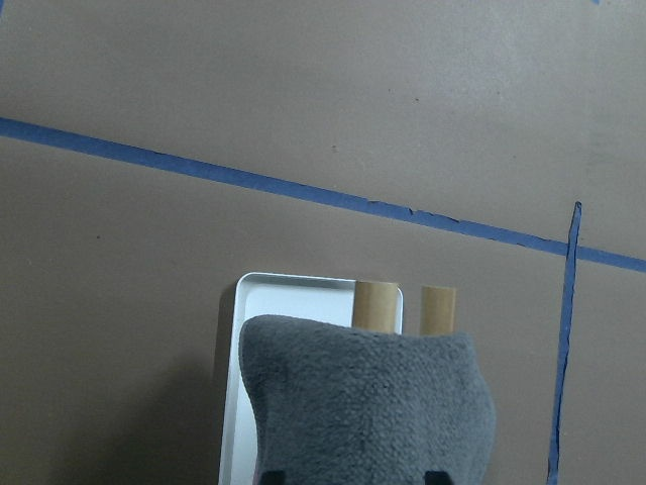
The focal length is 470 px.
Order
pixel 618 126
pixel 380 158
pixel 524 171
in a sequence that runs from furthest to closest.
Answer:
pixel 618 126, pixel 524 171, pixel 380 158

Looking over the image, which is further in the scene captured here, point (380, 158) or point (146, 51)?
point (380, 158)

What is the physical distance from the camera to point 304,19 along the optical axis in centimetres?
30.9

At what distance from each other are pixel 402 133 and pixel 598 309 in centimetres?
20.3

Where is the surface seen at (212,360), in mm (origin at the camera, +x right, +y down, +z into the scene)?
(-65, 68, 277)

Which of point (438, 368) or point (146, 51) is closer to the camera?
point (438, 368)

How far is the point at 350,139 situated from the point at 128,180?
0.140 meters

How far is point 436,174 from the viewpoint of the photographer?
1.074 feet

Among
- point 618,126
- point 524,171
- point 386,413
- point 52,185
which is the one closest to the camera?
point 386,413

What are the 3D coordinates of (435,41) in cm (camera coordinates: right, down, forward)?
(8.0, -14.5, 33.5)

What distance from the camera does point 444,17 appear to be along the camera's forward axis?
33.8 centimetres

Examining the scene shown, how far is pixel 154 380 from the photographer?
0.878 ft

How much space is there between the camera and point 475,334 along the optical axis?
327 mm

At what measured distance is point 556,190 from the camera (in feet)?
1.164

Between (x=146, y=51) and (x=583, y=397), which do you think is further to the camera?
(x=583, y=397)

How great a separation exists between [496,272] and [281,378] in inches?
9.02

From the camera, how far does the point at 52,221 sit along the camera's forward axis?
10.20 inches

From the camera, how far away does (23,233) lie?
25.5cm

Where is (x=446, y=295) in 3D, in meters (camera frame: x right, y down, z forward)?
(0.052, 0.021, 0.197)

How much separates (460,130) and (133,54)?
220 mm

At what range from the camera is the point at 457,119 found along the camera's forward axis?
335 mm

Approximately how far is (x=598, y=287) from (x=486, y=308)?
101mm

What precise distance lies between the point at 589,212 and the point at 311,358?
30.5cm
